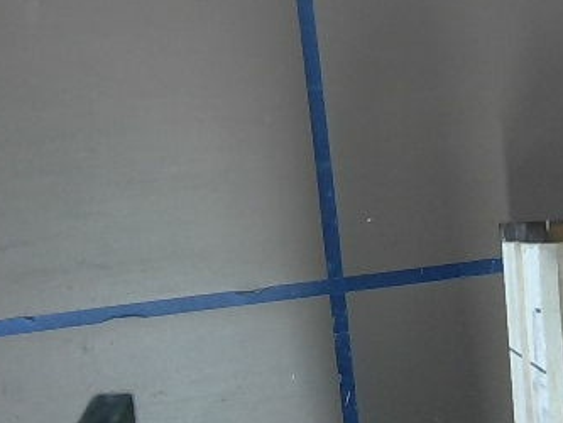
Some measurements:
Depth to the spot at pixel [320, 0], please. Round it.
46 centimetres

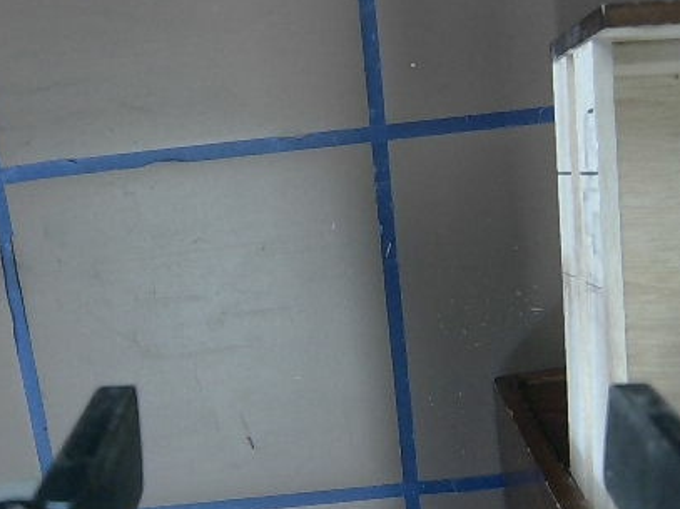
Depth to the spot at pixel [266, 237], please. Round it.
48 centimetres

